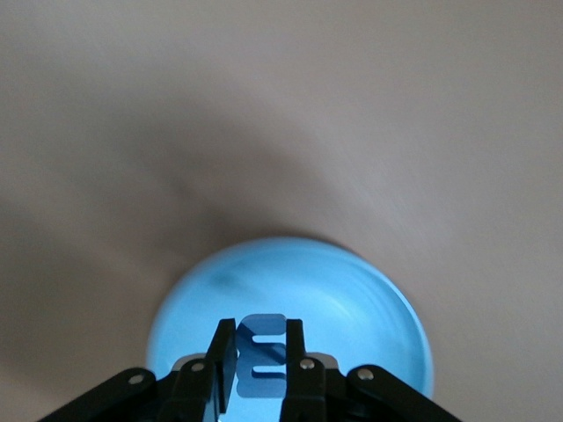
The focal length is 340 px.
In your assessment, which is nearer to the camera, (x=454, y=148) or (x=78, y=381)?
(x=454, y=148)

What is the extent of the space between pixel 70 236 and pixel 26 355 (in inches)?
4.16

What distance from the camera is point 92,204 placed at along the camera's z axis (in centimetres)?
24.8

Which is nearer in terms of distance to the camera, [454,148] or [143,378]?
[143,378]

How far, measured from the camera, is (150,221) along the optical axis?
249 millimetres

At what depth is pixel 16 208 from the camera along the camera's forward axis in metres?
0.25

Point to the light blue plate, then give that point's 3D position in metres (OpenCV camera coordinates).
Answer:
(370, 298), at (0.064, 0.063, 0.248)

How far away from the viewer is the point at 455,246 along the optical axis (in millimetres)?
249

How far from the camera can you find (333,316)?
0.25 m

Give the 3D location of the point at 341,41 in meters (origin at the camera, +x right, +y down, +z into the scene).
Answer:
(0.040, -0.116, 0.230)

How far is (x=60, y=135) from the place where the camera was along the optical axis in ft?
0.79

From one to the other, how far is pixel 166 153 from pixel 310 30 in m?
0.13

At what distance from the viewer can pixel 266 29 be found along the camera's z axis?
0.754 ft

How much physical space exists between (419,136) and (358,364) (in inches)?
6.85

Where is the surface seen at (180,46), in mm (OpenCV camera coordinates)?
(-71, -114, 232)

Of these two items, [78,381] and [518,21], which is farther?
[78,381]

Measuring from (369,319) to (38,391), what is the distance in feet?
0.88

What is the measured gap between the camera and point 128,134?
24.1 centimetres
